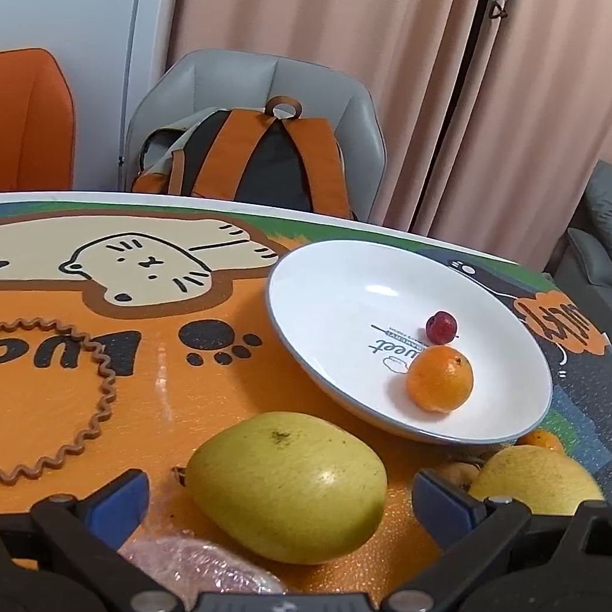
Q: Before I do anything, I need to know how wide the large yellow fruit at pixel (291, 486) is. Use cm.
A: 7.4 centimeters
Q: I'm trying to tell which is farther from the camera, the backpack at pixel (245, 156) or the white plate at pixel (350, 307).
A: The backpack
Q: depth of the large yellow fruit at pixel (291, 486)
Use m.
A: 0.156 meters
